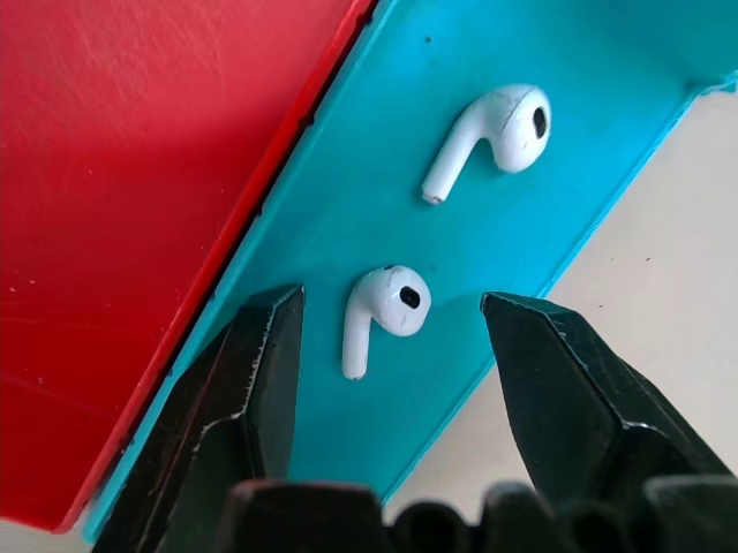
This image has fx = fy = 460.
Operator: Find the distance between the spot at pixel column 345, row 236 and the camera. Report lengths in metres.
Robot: Around 0.102 m.
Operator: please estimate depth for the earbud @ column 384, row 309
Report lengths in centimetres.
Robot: About 9.8 cm from the camera.
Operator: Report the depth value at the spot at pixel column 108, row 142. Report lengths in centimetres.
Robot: About 9.0 cm.
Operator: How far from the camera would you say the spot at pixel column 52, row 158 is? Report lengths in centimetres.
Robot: Somewhere near 8.9 cm.
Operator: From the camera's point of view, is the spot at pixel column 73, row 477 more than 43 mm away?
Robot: yes
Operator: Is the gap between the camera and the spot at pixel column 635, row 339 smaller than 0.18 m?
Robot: yes
